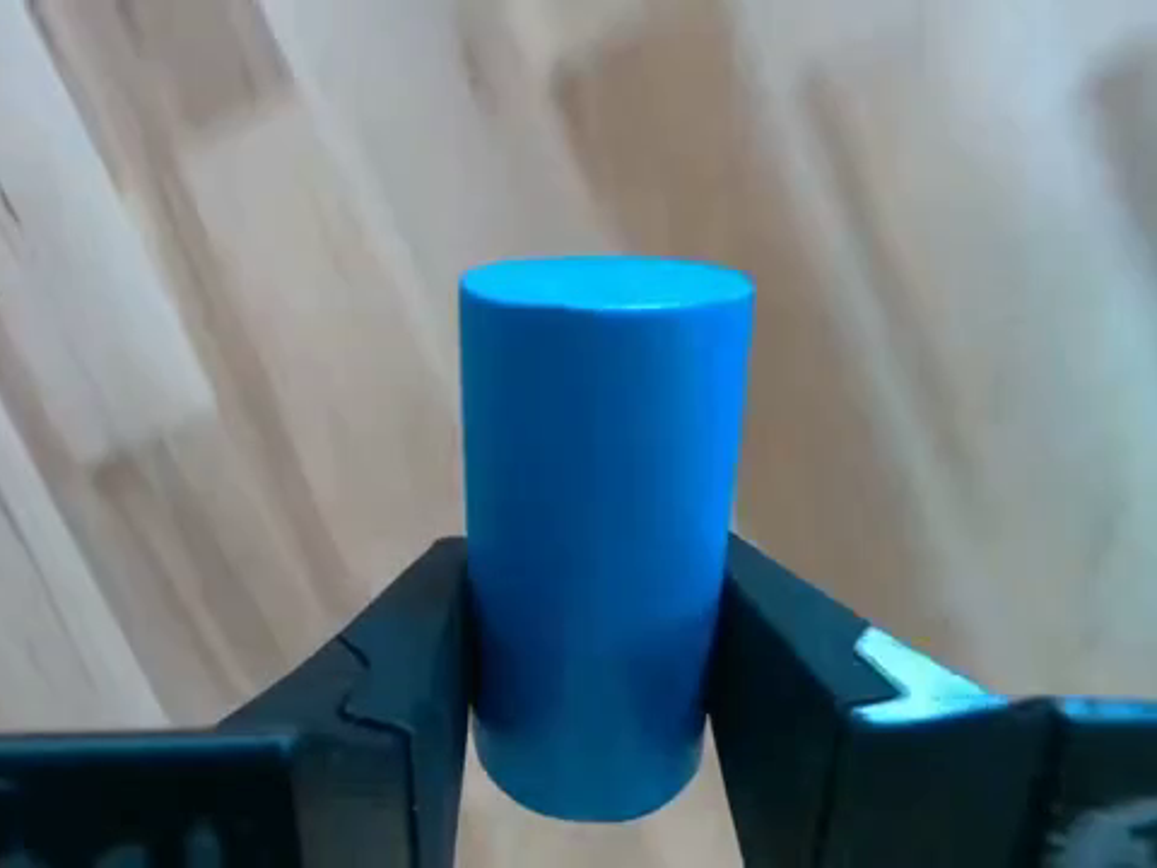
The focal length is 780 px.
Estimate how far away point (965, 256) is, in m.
0.157
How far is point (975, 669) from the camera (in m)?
0.168
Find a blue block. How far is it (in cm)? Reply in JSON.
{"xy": [601, 336], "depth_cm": 7.0}
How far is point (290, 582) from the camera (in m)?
0.171
